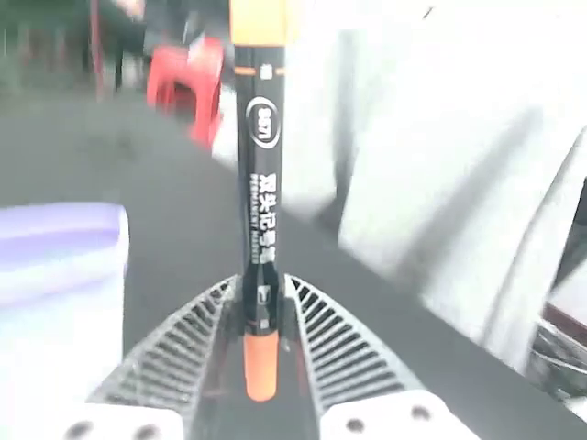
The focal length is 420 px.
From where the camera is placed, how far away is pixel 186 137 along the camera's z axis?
2.091ft

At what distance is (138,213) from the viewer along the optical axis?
496 mm

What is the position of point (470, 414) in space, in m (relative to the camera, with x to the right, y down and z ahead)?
(0.178, 0.196, 0.408)

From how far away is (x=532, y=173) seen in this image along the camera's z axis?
0.510 meters

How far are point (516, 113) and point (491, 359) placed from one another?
29.0cm

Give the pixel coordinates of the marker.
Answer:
[259, 183]

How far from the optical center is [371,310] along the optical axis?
0.476 meters

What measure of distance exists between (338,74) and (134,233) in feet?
1.098

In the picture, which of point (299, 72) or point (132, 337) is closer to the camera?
point (132, 337)

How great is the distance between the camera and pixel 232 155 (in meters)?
0.635

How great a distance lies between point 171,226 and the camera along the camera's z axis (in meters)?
0.493

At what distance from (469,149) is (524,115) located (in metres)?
0.071

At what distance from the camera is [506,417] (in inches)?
16.39

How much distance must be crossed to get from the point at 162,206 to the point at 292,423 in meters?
0.293

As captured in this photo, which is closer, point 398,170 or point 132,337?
point 132,337

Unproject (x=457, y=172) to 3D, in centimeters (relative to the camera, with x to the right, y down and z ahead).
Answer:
(20.9, -5.2, 51.7)

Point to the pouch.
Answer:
[55,266]

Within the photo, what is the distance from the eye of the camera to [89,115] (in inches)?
24.26
